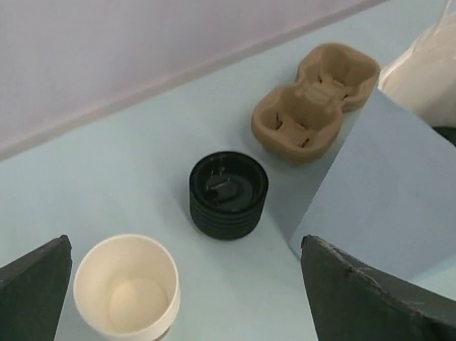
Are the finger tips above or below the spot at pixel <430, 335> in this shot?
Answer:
Above.
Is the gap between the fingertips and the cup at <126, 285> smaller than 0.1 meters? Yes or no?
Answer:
No.
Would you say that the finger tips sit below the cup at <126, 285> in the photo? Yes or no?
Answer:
No.
